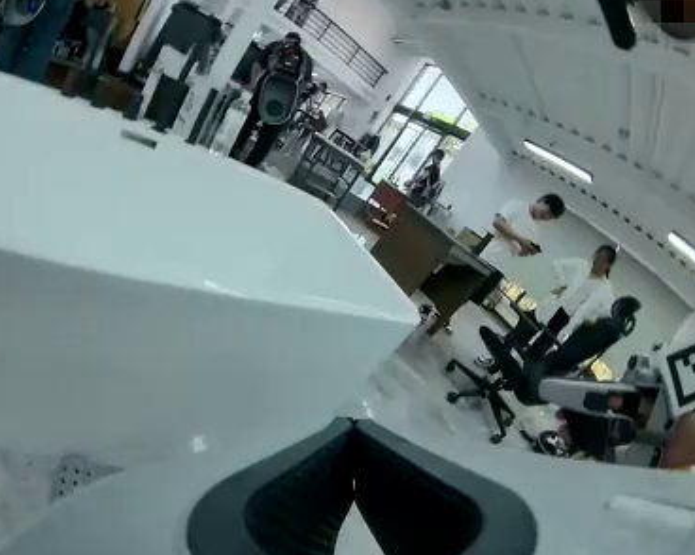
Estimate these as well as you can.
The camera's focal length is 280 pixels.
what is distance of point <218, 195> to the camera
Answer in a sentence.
Relative to the camera, point <218, 195> sits at a depth of 83.4 cm.

